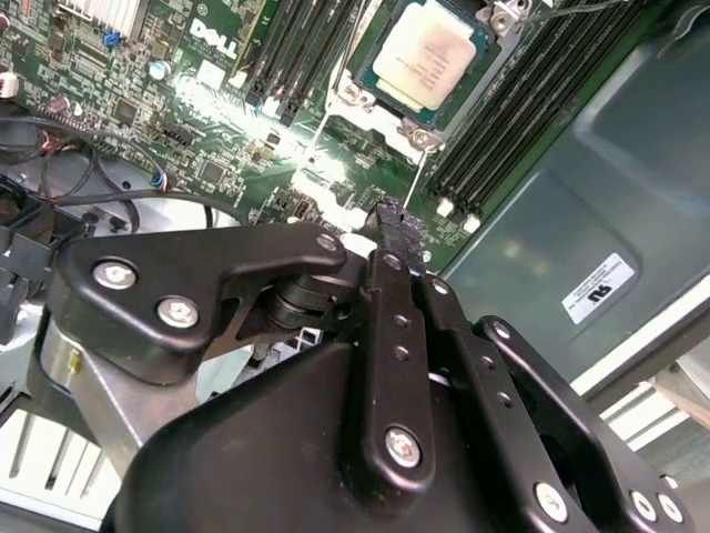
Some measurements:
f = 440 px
The distance between the lens and pixel column 330, row 264 is 109 millimeters.
The vector from pixel column 572, row 36 to pixel column 455, row 237 has a length of 128 millimeters.
Pixel column 455, row 237 appears at a camera distance of 291 millimeters.
